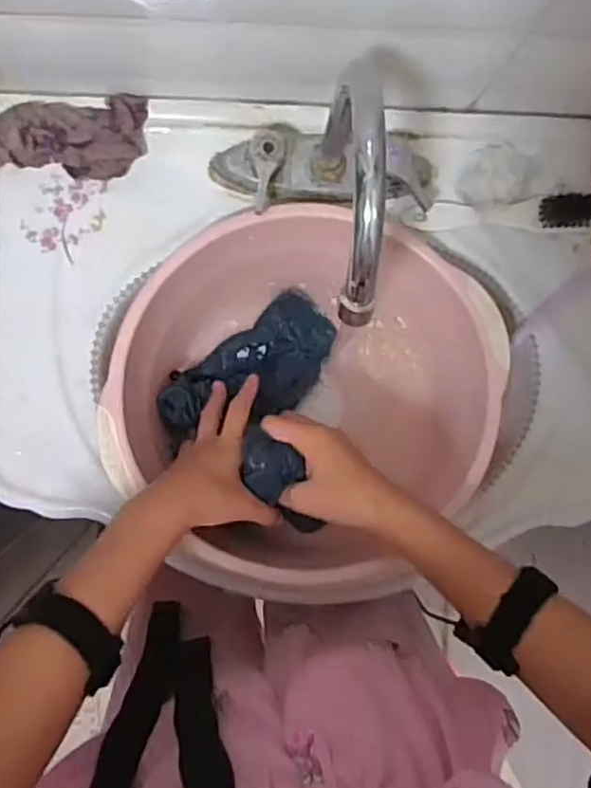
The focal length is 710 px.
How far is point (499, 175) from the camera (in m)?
0.605
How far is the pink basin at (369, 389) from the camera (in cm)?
63.9
